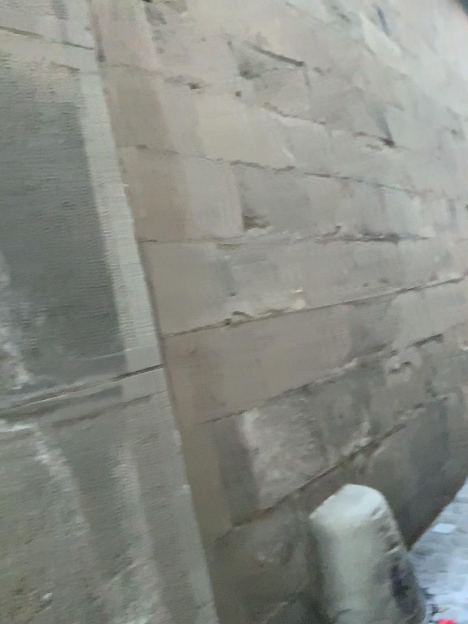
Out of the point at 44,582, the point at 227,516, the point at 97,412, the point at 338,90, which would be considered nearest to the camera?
the point at 44,582

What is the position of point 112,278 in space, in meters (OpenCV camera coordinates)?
(-0.31, -0.07, 1.33)

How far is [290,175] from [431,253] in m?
1.39

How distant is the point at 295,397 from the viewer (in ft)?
6.35

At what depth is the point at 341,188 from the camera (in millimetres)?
2473

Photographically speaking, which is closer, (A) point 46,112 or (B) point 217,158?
(A) point 46,112

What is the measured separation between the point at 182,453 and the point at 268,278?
31.3 inches

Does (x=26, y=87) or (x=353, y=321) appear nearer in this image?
(x=26, y=87)

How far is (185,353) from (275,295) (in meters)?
0.51

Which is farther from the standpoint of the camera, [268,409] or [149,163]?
[268,409]

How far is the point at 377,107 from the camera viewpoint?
117 inches

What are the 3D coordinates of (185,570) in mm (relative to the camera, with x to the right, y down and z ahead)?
(-122, 682, 1328)

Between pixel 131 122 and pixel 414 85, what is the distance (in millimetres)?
2753

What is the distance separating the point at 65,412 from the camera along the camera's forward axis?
3.91ft

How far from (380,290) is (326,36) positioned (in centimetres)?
134

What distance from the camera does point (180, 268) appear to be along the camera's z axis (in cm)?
165

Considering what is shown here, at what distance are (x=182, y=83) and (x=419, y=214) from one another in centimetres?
183

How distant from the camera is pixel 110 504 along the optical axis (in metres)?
1.23

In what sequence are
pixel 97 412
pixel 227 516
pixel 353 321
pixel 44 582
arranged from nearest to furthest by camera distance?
pixel 44 582, pixel 97 412, pixel 227 516, pixel 353 321

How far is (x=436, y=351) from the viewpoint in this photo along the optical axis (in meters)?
2.90

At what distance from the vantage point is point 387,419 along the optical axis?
7.77 feet

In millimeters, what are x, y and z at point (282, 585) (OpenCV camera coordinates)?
(165, 927, 1710)

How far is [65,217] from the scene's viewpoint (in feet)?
4.15
